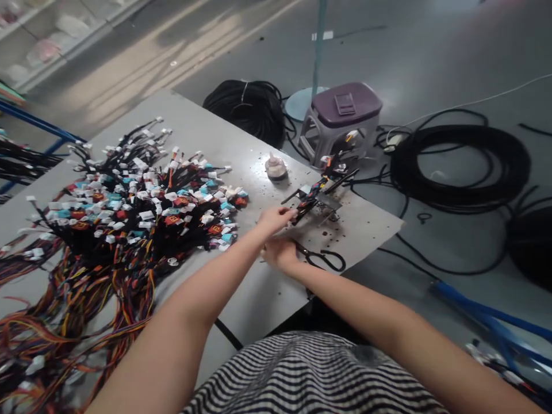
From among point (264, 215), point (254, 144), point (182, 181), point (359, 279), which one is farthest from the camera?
point (359, 279)

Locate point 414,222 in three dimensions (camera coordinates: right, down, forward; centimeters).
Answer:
(87.2, 12.7, 123.6)

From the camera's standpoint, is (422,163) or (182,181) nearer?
(182,181)

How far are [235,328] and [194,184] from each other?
578mm

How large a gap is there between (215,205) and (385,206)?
113.8 centimetres

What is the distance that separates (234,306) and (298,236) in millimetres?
320

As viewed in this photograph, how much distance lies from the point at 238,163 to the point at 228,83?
1.375 m

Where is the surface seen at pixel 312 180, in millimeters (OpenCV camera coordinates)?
(110, -112, 585)

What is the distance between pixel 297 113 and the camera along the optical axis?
1.539 metres

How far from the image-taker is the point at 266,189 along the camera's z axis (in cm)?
58.8

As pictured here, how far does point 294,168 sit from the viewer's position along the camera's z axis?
59.9 centimetres

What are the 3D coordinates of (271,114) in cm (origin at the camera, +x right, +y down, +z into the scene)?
(-4.0, -86.6, 129.1)

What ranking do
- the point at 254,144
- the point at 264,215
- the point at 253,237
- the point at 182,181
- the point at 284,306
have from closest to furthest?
the point at 253,237 < the point at 264,215 < the point at 284,306 < the point at 182,181 < the point at 254,144

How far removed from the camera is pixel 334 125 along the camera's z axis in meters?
0.993

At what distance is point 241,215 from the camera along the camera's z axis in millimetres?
573

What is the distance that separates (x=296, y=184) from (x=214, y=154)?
350mm

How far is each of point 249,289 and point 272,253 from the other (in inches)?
7.07

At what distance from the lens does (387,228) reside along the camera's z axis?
20.48 inches

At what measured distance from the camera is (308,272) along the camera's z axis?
0.384 metres

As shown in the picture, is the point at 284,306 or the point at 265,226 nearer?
the point at 265,226

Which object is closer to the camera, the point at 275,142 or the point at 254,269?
the point at 254,269

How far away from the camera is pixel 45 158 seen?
1.119 m

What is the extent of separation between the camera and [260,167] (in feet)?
2.031
